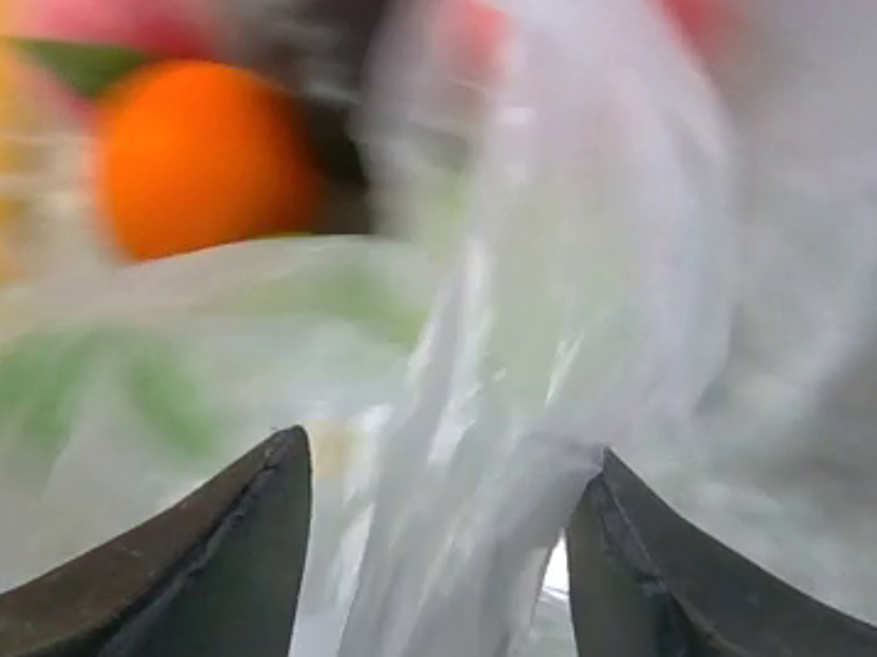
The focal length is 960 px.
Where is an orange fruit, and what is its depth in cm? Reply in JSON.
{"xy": [206, 164], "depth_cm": 29.7}
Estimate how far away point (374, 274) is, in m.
0.29
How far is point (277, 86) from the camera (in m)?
0.32
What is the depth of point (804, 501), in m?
0.27
